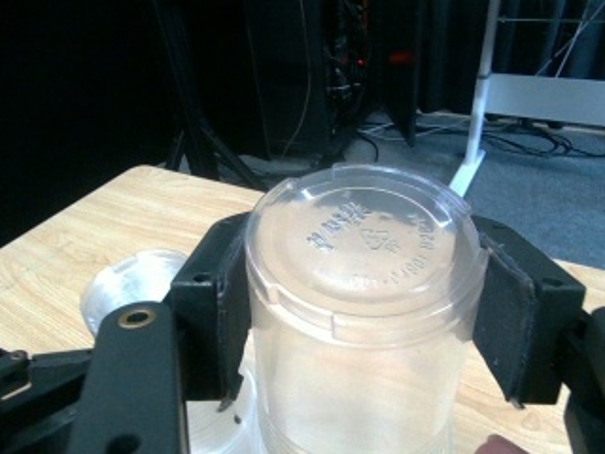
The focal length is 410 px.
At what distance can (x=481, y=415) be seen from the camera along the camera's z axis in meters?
0.299

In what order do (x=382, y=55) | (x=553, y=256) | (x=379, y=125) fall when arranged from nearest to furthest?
(x=553, y=256)
(x=382, y=55)
(x=379, y=125)

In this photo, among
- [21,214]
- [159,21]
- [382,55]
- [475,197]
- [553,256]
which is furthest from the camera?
[382,55]

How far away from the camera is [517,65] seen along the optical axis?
1774mm

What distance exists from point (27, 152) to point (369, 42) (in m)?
1.504

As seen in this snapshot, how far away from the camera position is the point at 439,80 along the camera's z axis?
6.716ft

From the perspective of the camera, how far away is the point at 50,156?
117.4 cm

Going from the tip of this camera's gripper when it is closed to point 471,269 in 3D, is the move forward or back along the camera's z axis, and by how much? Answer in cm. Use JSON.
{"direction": "back", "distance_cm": 3.0}

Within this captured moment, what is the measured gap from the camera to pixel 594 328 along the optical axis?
0.066 m

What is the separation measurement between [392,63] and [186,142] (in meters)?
0.944

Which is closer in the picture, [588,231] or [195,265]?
[195,265]

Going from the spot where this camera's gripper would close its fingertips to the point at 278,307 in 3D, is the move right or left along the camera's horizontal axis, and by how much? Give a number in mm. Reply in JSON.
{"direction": "left", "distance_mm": 17}

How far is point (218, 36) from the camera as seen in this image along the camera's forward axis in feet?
4.607

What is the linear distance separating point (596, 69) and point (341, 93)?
105.1 cm

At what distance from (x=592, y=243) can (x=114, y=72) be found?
1.623 meters

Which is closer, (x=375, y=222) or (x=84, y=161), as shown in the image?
(x=375, y=222)

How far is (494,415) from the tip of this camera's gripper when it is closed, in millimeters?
261

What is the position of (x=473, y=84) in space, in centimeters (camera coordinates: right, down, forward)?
(83.9, -69.9, 197.7)

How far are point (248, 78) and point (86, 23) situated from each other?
51.1 centimetres

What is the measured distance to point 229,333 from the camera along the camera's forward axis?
7.9 cm

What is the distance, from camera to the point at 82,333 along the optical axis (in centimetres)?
40.5

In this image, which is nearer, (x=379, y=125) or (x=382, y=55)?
(x=382, y=55)

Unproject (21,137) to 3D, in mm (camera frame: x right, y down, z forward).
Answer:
(-741, -237, 1098)

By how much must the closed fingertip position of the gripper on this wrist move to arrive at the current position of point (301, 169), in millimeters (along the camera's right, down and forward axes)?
(-15, -260, 1685)

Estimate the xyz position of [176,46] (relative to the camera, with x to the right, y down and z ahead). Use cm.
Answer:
(-43.4, -62.6, 142.9)

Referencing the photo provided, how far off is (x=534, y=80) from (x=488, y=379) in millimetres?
1406

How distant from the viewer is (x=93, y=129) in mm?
1286
